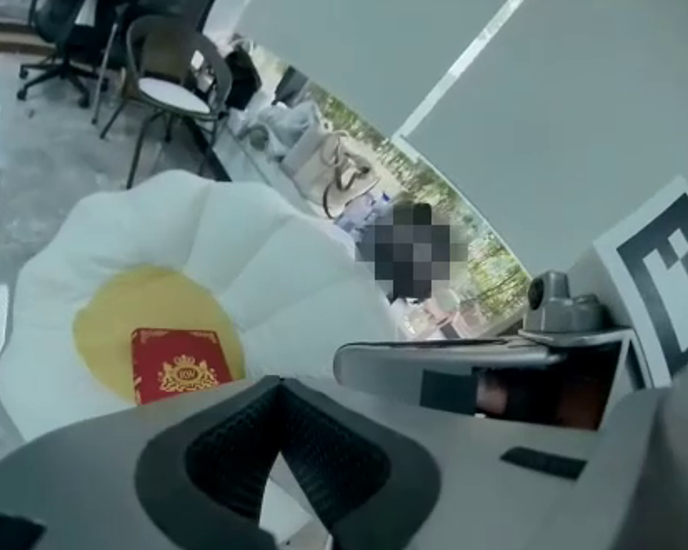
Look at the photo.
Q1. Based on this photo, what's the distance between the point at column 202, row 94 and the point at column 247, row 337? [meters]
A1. 1.476 m

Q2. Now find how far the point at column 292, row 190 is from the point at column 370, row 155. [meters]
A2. 0.567 m

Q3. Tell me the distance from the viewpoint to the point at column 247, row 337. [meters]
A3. 0.581 m

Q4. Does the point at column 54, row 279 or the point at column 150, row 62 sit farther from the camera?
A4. The point at column 150, row 62

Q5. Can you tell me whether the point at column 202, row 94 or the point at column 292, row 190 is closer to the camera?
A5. The point at column 292, row 190

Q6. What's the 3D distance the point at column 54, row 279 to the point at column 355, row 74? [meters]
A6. 1.309 m

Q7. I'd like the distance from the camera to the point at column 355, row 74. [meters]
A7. 0.951 m

